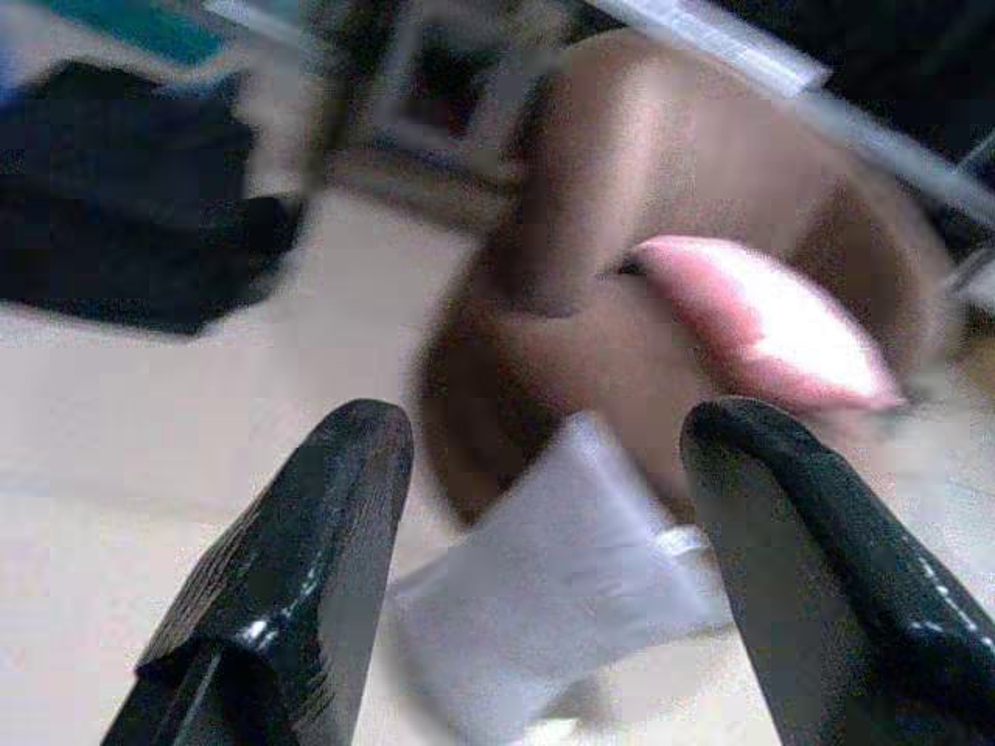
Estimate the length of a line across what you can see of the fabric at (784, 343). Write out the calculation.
True span: about 36.1 cm
Edges: (677, 236), (846, 406)
Apparent span = sqrt((846 - 677)^2 + (406 - 236)^2) = 240 px
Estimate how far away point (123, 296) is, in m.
0.98
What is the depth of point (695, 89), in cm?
100.8
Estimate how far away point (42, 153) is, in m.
0.89
